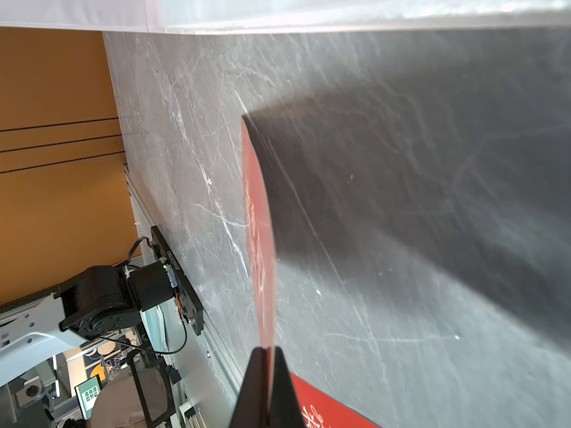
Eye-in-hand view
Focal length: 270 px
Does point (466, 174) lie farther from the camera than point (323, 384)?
no

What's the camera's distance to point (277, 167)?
approx. 15.8 cm

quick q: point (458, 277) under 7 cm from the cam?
no

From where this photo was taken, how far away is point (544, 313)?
approx. 8.2 cm

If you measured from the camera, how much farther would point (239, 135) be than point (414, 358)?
approx. 5.9 cm

